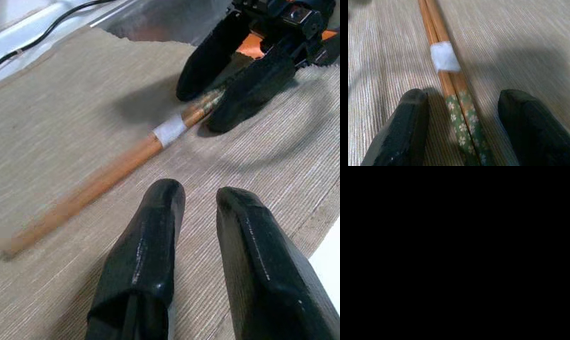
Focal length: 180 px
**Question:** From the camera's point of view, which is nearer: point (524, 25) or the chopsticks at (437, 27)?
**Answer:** The chopsticks at (437, 27).

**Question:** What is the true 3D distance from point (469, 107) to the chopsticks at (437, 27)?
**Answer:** 0.062 metres.

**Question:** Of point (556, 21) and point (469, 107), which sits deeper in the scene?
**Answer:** Point (556, 21).

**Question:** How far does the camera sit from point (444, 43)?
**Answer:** 0.115 metres.

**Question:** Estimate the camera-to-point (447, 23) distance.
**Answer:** 0.139 metres.

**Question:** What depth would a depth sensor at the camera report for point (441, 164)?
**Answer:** 0.084 metres.

